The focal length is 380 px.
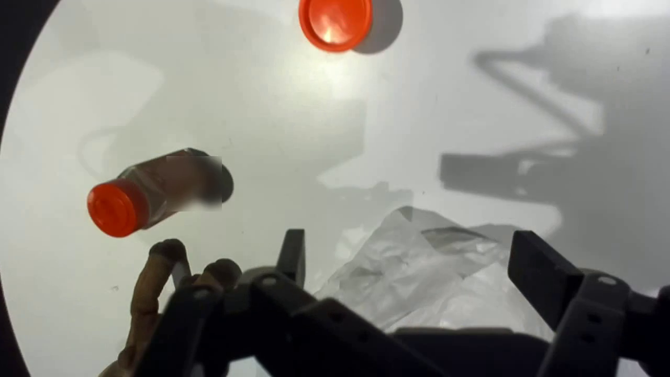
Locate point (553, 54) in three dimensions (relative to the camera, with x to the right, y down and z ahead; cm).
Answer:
(16.0, -10.1, 28.5)

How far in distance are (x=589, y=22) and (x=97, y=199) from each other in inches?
15.02

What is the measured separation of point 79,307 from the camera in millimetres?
488

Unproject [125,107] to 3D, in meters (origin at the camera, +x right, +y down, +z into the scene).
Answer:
(-0.211, -0.084, 0.384)

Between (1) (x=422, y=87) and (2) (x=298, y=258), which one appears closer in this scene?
(2) (x=298, y=258)

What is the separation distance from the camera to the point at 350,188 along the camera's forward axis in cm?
35.4

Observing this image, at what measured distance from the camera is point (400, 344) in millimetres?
81

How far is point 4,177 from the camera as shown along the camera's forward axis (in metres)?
0.452

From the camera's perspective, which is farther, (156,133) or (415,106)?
(156,133)

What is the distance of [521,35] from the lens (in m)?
0.286

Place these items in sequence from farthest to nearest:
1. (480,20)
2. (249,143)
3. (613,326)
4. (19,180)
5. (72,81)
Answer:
1. (19,180)
2. (72,81)
3. (249,143)
4. (480,20)
5. (613,326)

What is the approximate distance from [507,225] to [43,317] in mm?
582

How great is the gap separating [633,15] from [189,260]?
44.7 centimetres

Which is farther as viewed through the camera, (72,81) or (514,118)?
(72,81)

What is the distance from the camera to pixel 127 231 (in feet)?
0.957

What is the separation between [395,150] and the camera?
334 mm

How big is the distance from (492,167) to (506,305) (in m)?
0.125

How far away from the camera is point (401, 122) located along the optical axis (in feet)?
1.068

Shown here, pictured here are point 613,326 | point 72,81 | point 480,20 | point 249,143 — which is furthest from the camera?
point 72,81

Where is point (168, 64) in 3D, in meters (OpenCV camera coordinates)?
(-0.158, -0.119, 0.359)

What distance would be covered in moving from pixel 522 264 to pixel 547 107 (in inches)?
7.73

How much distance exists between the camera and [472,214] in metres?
0.335

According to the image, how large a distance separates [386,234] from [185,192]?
0.588 ft
